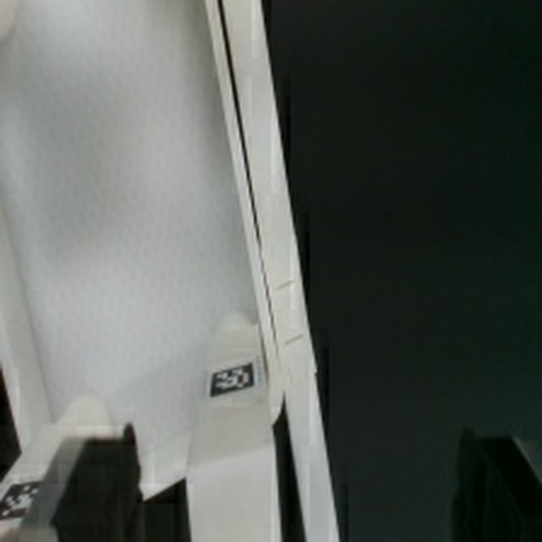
> I'm checking: the tabletop at (x=122, y=218) further than 13 centimeters from the camera?
Yes.
> What is the distance between the camera and point (x=10, y=158), in cm?
23.3
> Give the 3D distance separating the tabletop at (x=122, y=218) and point (x=364, y=310). Give it in cm.
16.5
> Would point (x=286, y=327) be farther from the viewpoint than point (x=509, y=349)?
No.
> How far off is point (x=388, y=431) from point (x=202, y=59), in cm?
19.3
